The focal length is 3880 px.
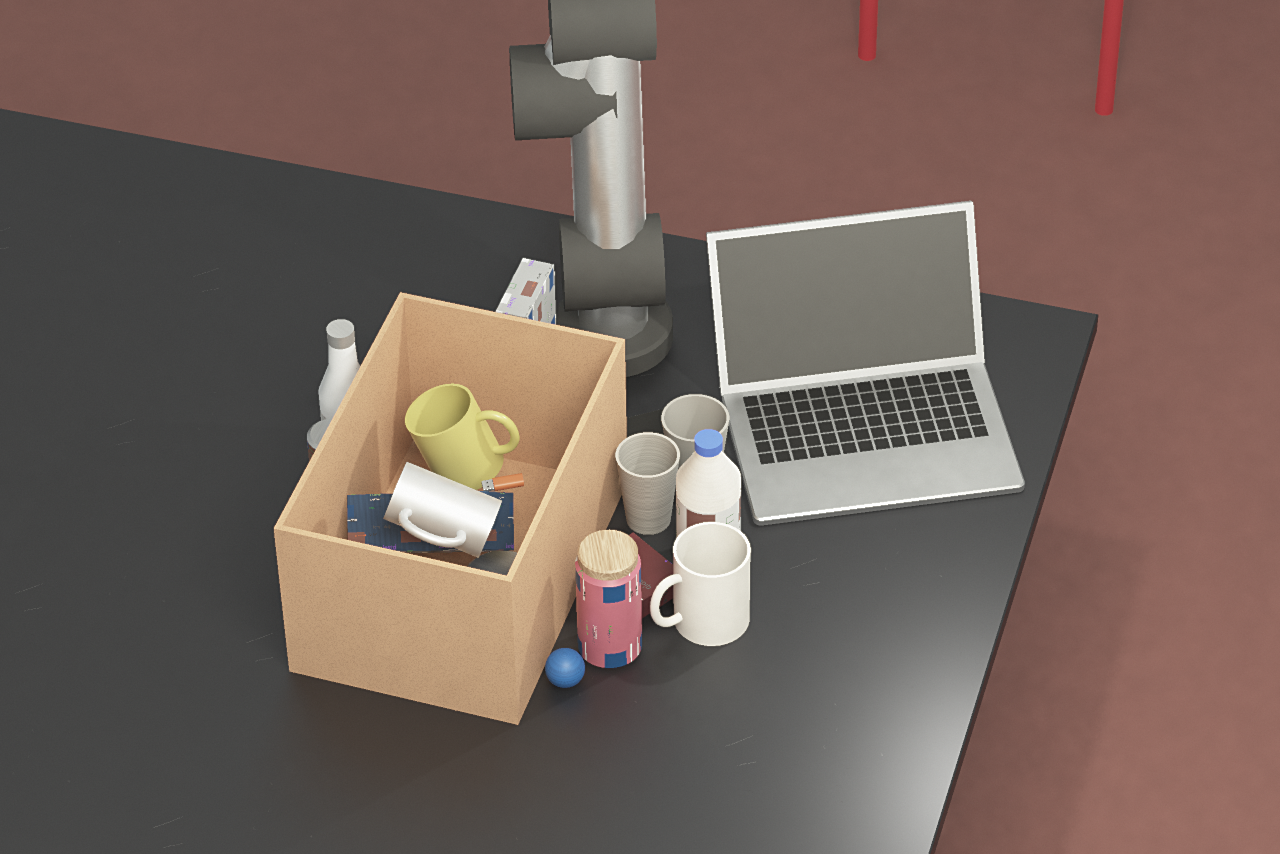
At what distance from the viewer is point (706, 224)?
573.0 centimetres

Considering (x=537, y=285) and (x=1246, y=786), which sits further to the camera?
(x=1246, y=786)

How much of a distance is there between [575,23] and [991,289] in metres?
1.483

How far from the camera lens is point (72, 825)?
402.6 centimetres

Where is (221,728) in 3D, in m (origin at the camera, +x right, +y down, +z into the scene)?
(-0.444, 0.320, 4.119)

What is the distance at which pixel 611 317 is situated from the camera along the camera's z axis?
4467 mm

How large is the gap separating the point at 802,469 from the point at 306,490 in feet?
1.994

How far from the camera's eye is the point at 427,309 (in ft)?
14.031

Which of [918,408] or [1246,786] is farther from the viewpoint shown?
[1246,786]

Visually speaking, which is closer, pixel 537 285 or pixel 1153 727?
pixel 537 285

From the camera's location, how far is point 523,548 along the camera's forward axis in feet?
13.119

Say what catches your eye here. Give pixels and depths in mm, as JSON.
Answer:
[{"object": "jar", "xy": [608, 599], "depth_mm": 4092}, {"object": "plug", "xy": [503, 482], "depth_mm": 4199}]

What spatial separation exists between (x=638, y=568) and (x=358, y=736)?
0.346 meters

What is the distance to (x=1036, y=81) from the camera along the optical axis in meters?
5.959

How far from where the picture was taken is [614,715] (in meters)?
4.126

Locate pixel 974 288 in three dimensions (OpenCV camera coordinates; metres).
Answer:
(0.385, -0.159, 4.472)

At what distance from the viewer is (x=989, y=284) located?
18.467 feet

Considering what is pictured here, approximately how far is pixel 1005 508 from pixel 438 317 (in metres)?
0.668
